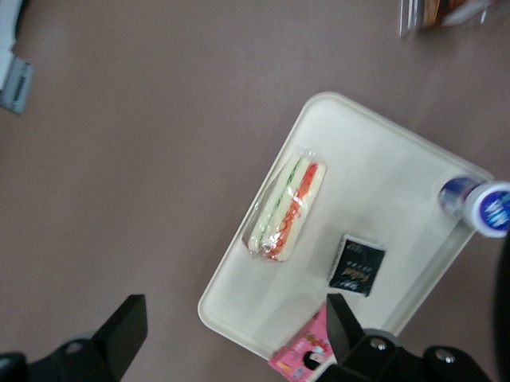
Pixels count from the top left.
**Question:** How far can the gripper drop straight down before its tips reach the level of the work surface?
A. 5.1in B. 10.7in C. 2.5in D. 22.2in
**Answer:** B.

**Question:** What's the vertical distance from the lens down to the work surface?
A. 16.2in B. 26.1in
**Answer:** A.

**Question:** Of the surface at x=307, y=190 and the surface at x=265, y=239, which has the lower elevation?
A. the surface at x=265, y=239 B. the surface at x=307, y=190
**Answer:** B.

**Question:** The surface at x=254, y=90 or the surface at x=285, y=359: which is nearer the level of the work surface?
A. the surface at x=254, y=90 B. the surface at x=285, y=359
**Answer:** A.

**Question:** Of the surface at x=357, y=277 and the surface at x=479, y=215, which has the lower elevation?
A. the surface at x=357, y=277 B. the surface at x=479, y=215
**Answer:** A.

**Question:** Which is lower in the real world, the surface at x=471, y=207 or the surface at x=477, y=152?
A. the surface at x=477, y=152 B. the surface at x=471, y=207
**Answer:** A.

